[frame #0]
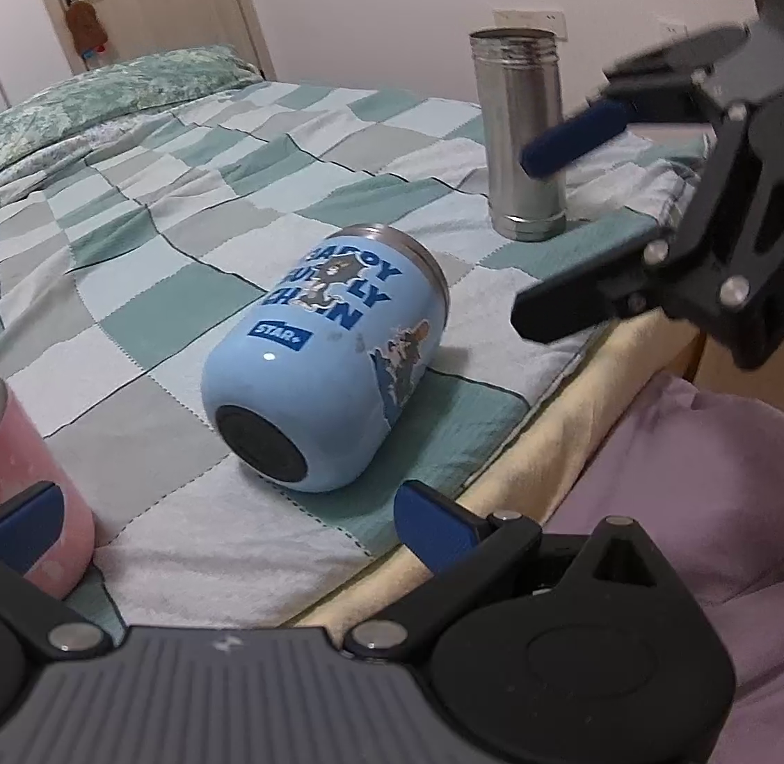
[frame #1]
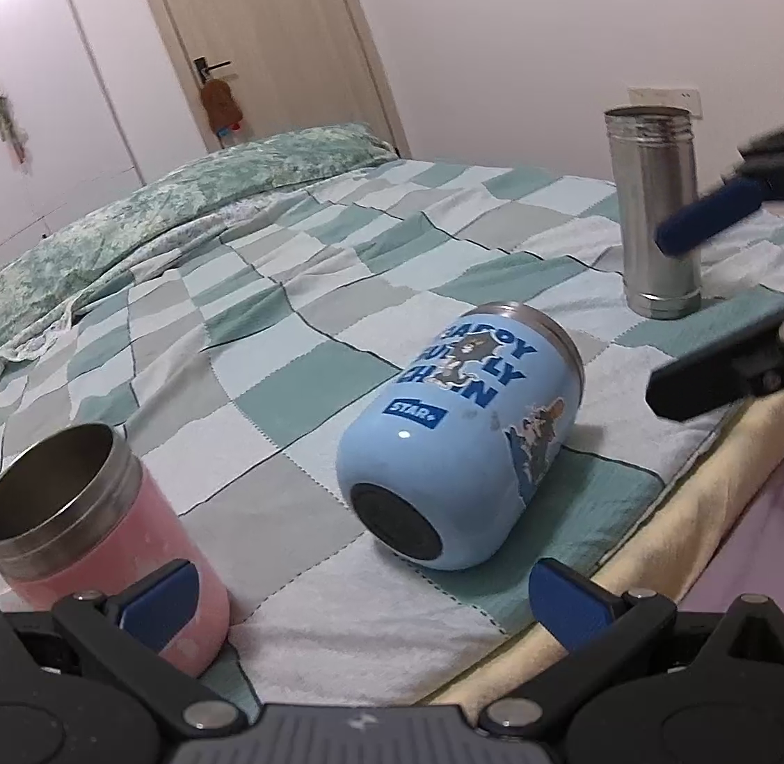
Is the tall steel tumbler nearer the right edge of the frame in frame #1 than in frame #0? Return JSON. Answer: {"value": "yes"}
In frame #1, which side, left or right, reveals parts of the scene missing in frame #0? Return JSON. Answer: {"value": "left"}
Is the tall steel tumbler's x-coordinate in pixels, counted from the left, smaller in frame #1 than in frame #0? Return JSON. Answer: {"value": "no"}
